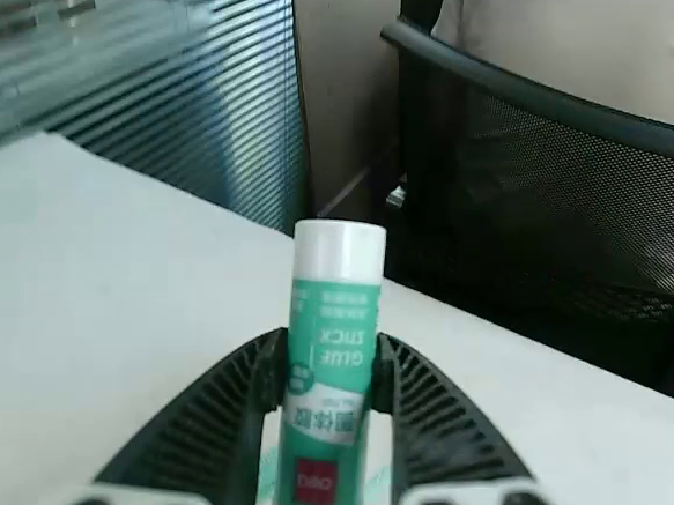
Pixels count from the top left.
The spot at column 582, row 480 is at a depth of 37.7 centimetres.
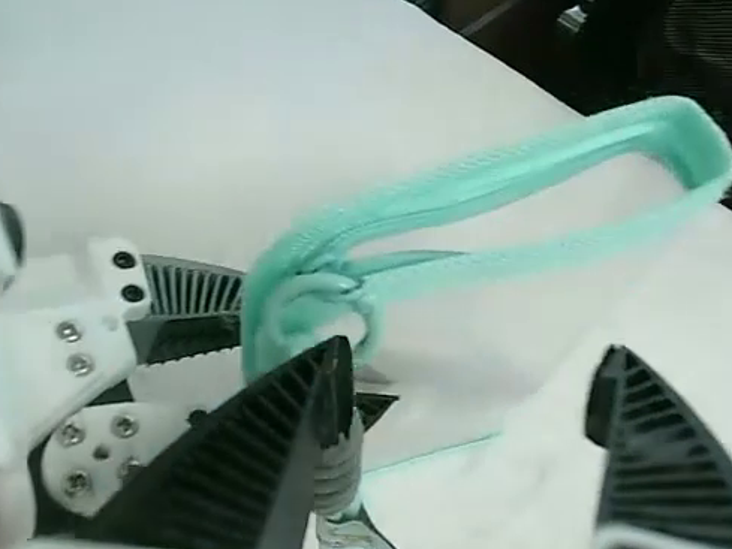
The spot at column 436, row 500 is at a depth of 31.4 centimetres.
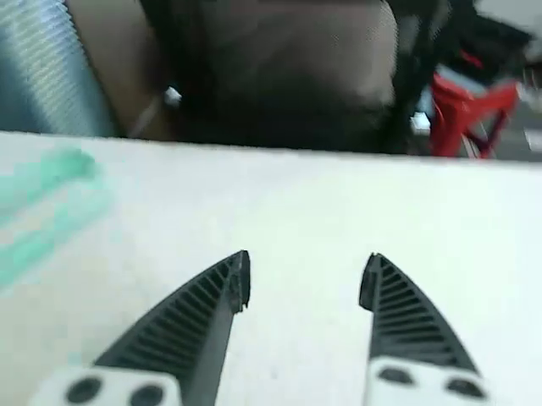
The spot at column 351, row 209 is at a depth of 39.0 centimetres.
